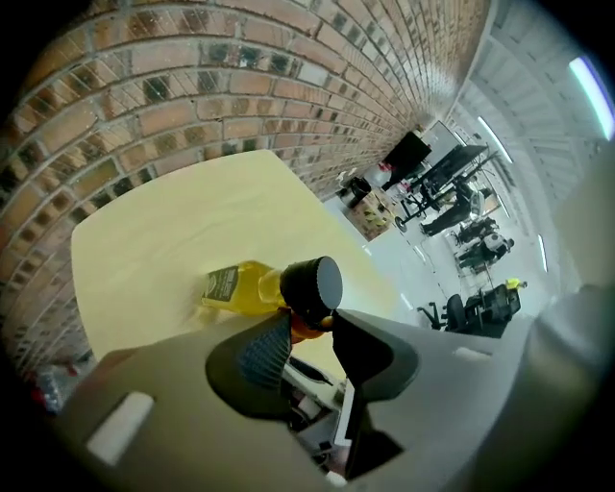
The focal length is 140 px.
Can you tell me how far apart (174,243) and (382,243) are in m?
1.88

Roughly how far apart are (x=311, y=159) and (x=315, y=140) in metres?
0.12

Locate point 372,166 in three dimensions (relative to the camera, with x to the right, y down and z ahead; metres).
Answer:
(0.788, -0.933, 1.631)

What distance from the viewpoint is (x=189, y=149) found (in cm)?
25.1

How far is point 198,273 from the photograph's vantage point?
7.98 inches

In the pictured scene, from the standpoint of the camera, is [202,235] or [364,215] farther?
[364,215]

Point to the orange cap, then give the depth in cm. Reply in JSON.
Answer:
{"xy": [303, 331], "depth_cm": 9.8}

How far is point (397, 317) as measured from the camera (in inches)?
50.18

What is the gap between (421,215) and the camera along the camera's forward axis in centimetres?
266.4

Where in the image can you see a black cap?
(311,281)

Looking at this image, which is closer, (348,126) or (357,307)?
(357,307)

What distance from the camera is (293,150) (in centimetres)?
53.8

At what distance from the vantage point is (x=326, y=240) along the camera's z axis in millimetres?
343

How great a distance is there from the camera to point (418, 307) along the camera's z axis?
1468mm

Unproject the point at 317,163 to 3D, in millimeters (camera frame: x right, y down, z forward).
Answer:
(46, -440, 772)

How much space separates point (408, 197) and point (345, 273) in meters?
3.21

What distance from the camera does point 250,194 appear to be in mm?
316

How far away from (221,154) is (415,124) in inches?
91.34

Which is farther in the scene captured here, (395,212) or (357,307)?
(395,212)
